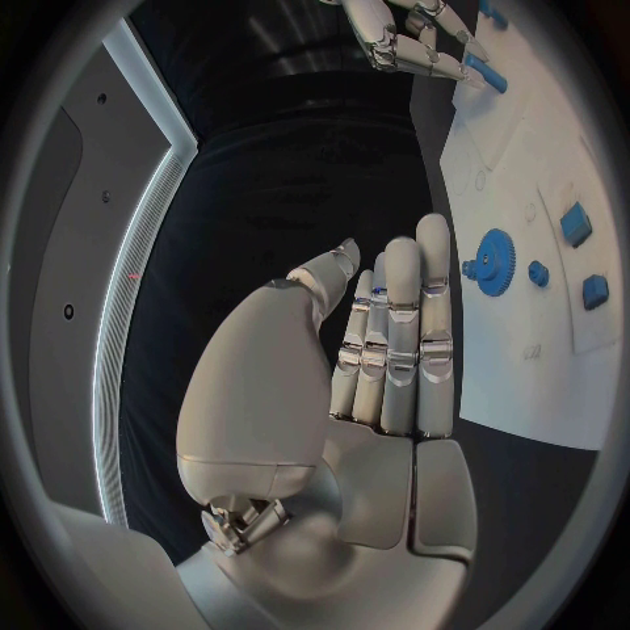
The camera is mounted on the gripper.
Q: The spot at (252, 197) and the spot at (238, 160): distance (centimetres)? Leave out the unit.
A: 39.7
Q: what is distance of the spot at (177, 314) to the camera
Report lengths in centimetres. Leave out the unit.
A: 79.5
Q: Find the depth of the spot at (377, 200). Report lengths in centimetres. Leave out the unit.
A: 72.3
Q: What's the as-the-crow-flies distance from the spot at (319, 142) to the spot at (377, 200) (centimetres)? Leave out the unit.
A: 49.9
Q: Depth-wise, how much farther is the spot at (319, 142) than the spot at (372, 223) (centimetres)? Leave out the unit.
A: 16.4
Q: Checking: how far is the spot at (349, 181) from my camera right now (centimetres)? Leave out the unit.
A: 76.9
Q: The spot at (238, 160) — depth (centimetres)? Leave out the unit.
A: 97.3
